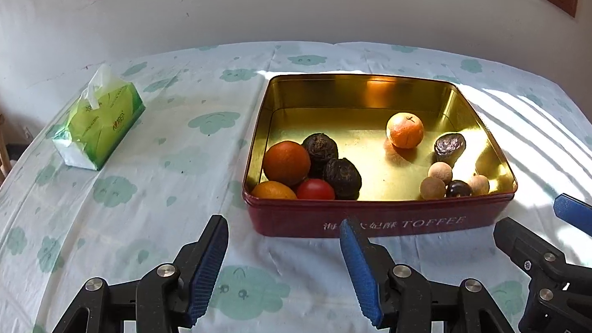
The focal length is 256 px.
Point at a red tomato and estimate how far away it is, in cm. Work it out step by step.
Pixel: (315, 189)
Opposite edges: (296, 188), (333, 188)
Size in the image = 333 - 296 = 37 px
True size ≈ 3.0 cm
Depth = focal length · true size / size in the image = 256 · 3.0 / 37 = 20.8 cm
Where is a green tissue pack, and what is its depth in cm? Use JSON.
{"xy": [101, 126], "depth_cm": 27.2}
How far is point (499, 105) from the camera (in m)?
0.307
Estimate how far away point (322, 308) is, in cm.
15.6
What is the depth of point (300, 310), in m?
0.156
